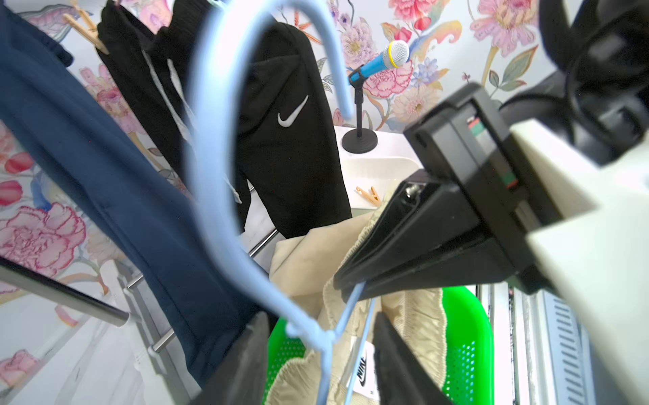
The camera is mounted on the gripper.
* **the basket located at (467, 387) depth along approach from the jaw tips (mm):** 83
* **the basket left/right from fingers (mm):** right by 175
* **hand-cam up/down offset from the tool axis to the basket (mm):** down by 224
